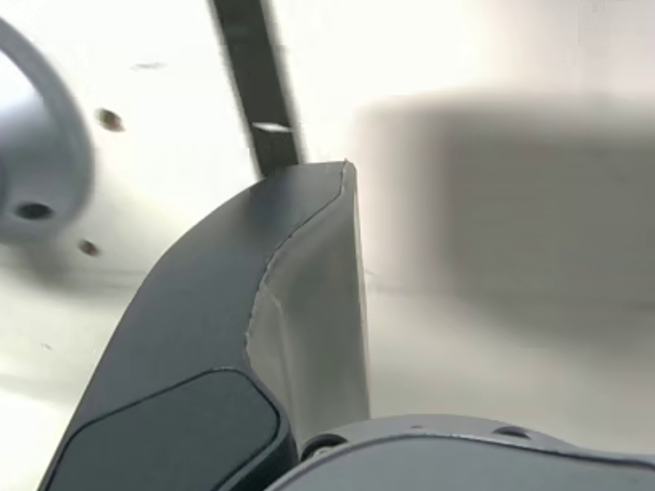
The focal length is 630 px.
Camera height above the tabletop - 176 mm
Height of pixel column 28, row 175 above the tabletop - 18 mm
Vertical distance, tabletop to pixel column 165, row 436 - 141 mm
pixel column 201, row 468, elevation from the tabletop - 144 mm
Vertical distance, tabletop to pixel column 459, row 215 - 0 mm
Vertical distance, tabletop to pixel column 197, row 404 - 137 mm
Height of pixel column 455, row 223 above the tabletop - 0 mm
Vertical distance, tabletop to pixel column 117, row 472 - 146 mm
